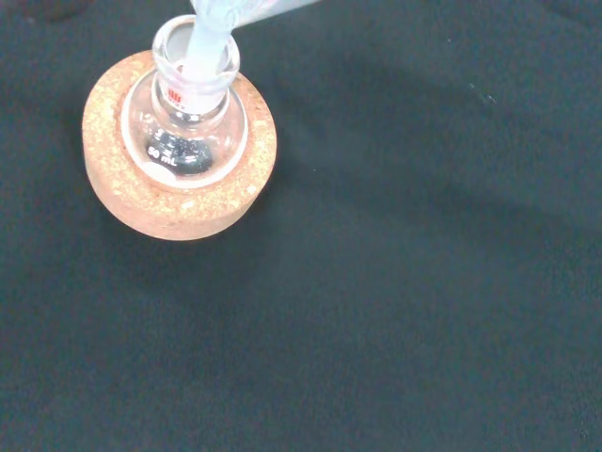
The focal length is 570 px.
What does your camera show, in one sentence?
It shows a small glass flask resting in a cork ring on a dark surface, with something translucent going into its neck.

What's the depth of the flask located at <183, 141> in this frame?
0.221 m.

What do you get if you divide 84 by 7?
Dividing 84 by 7 gives 12.

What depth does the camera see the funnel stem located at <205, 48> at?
0.178 m.

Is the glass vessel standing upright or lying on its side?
Standing upright.

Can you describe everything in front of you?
A clear round glass flask sits in a cork ring on a dark surface, towards the upper left. A pale, translucent piece reaches into the neck of the flask from above. The rest of the surface is mostly bare.

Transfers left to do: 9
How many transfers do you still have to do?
I have 9 transfers left to do.

